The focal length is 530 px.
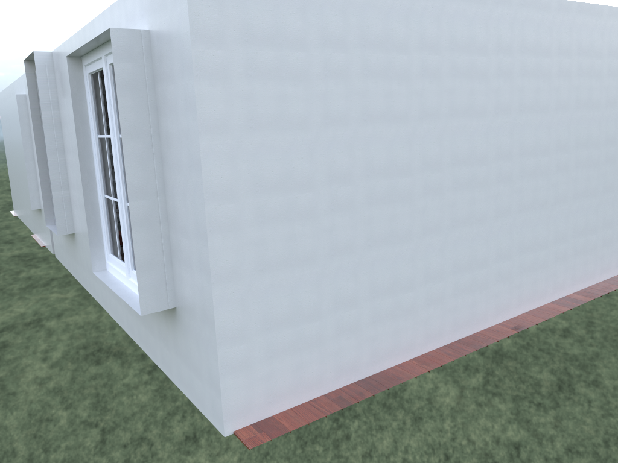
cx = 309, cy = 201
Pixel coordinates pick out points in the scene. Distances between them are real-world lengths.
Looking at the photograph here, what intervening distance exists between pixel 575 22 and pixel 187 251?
14.3ft

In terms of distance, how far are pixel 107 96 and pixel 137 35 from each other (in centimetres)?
85

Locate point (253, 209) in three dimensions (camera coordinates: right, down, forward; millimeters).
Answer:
(-356, 51, 3444)

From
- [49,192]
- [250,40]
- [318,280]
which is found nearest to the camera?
[250,40]

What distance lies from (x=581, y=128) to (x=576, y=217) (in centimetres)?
94

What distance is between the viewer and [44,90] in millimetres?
6654

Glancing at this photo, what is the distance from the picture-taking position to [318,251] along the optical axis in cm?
377

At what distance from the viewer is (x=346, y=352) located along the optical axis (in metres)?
4.01

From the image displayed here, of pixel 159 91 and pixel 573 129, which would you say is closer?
pixel 159 91

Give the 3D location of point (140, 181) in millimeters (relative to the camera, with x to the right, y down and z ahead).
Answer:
(-1169, -138, 3716)

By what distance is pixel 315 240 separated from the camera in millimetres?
3748

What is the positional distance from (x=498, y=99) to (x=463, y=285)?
1667 millimetres

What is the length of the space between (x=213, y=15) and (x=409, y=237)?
224 centimetres

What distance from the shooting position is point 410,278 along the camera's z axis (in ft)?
14.2

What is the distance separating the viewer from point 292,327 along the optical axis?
3708mm

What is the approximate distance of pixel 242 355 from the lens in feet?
11.5

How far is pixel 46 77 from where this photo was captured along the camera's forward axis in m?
6.65

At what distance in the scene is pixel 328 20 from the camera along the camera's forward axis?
11.9 ft

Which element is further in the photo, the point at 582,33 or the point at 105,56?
the point at 582,33

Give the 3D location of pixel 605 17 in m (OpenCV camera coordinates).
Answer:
(3.09, -1.92, 5.56)

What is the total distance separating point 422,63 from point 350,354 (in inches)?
90.9

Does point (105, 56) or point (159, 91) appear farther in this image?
point (105, 56)

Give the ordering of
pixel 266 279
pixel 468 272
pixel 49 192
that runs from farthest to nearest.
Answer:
pixel 49 192
pixel 468 272
pixel 266 279
